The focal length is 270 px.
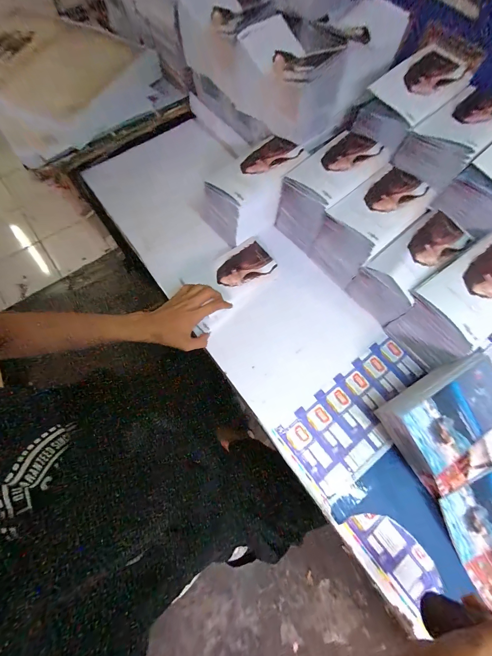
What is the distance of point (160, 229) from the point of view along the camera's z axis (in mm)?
646

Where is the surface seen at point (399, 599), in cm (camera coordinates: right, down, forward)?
(21.7, 38.6, 37.6)

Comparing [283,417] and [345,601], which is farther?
[345,601]

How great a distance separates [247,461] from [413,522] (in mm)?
292

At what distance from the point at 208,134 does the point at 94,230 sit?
1.169 meters

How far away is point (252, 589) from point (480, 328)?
1.235 metres

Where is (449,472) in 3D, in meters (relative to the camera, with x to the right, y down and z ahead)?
(0.301, 0.213, 0.392)

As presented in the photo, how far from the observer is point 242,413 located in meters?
0.546

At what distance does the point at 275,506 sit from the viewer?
526mm

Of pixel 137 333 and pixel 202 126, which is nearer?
pixel 137 333

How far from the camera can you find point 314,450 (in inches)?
17.66

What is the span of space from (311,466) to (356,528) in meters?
0.106

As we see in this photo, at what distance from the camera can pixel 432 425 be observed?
1.283ft

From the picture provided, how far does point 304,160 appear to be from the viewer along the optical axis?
48.6 centimetres

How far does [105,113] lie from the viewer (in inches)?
27.23

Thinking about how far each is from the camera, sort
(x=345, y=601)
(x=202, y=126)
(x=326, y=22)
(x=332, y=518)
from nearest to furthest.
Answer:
(x=332, y=518) → (x=326, y=22) → (x=202, y=126) → (x=345, y=601)

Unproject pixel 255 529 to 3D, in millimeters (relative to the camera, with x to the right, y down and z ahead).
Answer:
(19, 395, 521)

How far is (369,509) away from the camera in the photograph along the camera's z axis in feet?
1.375

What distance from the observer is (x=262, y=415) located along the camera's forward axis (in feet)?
1.528

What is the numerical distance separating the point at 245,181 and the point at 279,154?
0.084 meters

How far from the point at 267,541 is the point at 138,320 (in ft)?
1.628

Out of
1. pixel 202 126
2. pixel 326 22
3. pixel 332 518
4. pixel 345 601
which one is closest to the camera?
pixel 332 518

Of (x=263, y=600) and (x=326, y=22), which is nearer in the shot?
(x=326, y=22)
